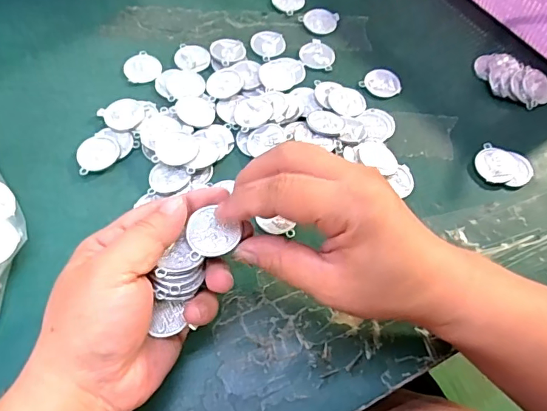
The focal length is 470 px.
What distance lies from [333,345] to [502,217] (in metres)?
0.157

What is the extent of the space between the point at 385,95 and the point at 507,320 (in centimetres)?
21.3

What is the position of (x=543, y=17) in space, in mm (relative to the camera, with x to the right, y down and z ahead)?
(237, -165, 412)

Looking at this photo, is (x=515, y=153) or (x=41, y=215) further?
(x=515, y=153)

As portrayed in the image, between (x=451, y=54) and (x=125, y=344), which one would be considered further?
(x=451, y=54)

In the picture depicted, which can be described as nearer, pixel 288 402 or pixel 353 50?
pixel 288 402

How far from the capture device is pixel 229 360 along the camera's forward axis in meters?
0.275

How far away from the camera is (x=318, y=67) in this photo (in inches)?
15.37

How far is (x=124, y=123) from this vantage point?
346mm

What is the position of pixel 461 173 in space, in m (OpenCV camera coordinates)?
(0.141, -0.024, 0.351)

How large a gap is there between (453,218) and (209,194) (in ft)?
0.595

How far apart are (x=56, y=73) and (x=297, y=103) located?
0.195 meters

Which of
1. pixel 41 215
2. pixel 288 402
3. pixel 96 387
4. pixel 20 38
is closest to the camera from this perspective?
pixel 96 387

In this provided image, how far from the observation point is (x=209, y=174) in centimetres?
33.3

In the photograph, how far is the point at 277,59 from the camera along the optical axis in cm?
38.8

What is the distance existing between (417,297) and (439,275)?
1.4 cm

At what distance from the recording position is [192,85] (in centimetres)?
36.7

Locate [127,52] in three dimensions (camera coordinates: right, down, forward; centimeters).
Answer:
(-12.1, -12.7, 38.5)

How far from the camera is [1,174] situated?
318mm

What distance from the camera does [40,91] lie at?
0.361 m

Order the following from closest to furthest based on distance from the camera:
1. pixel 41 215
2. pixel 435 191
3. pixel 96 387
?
pixel 96 387
pixel 41 215
pixel 435 191

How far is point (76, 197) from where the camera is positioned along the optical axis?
1.047 feet

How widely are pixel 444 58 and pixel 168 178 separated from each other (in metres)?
0.262
